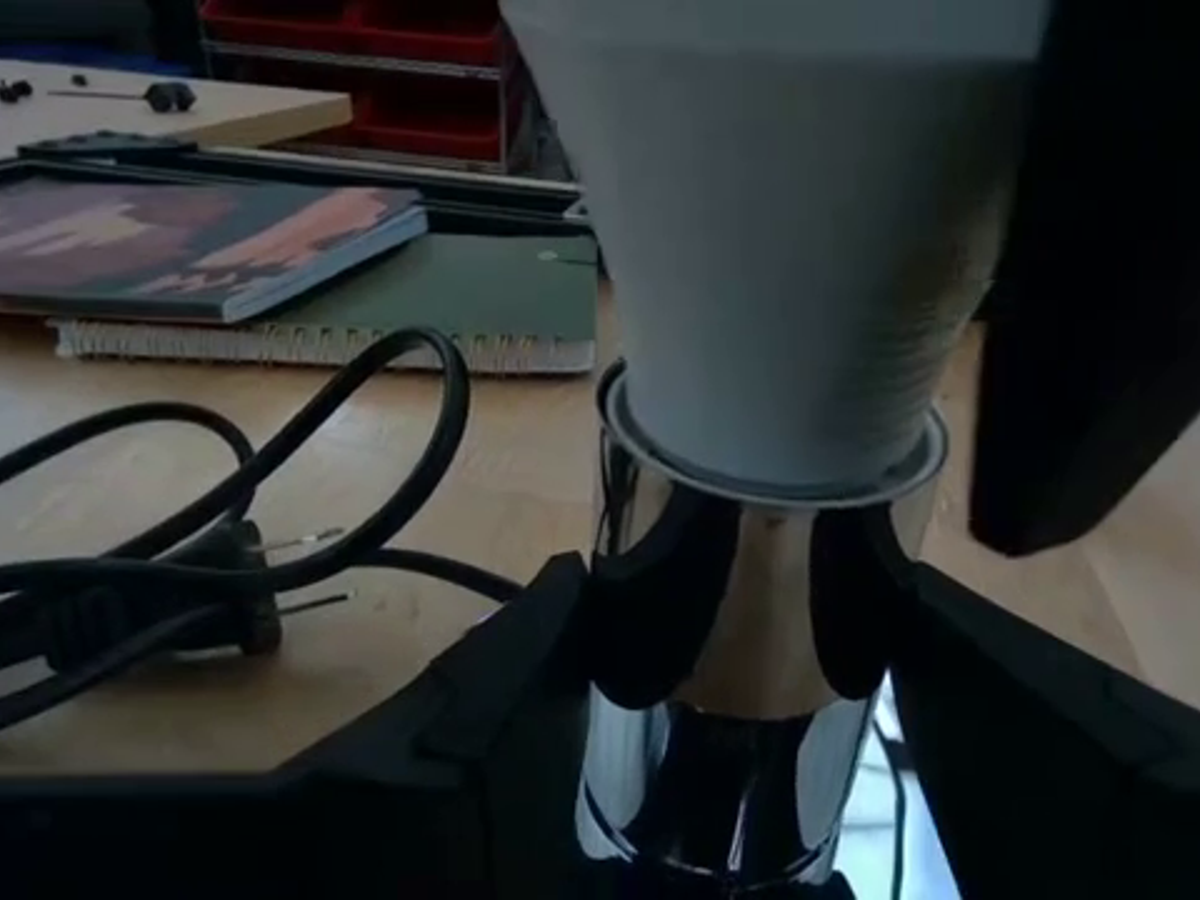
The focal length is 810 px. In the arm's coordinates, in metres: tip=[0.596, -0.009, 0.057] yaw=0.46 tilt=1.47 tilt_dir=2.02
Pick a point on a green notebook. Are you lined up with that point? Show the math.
Green notebook: at (498, 291)
Where the gripper would land if lowered vertically: (691, 869)
Offset right in the image ~ -0.071 m
Offset up in the image ~ 0.216 m
Image right, in the arm's axes = (cos(yaw), sin(yaw)) = (cos(0.46), sin(0.46)) = (0.896, 0.444)
Image up, in the arm's axes = (-sin(yaw), cos(yaw)) = (-0.444, 0.896)
Move = offset right * image right + offset up * image up = -0.071 * (0.896, 0.444) + 0.216 * (-0.444, 0.896) = (-0.160, 0.162) m
Goal = tip + move = (0.596, -0.009) + (-0.160, 0.162) = (0.436, 0.153) m
Length of the move = sqrt((-0.160)**2 + 0.162**2) = 0.228 m
Lined up (within 0.02 m)? 0.228 >= 0.02, so no
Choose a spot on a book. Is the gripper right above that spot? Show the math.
Book: at (38, 248)
Where the gripper would land if lowered vertically: (691, 869)
Offset right in the image ~ -0.242 m
Offset up in the image ~ 0.210 m
Image right, in the arm's axes = (cos(yaw), sin(yaw)) = (cos(0.46), sin(0.46)) = (0.896, 0.444)
Image up, in the arm's axes = (-sin(yaw), cos(yaw)) = (-0.444, 0.896)
Move = offset right * image right + offset up * image up = -0.242 * (0.896, 0.444) + 0.210 * (-0.444, 0.896) = (-0.310, 0.081) m
Goal = tip + move = (0.596, -0.009) + (-0.310, 0.081) = (0.286, 0.072) m
Length of the move = sqrt((-0.310)**2 + 0.081**2) = 0.320 m
Lined up (within 0.02 m)? 0.320 >= 0.02, so no
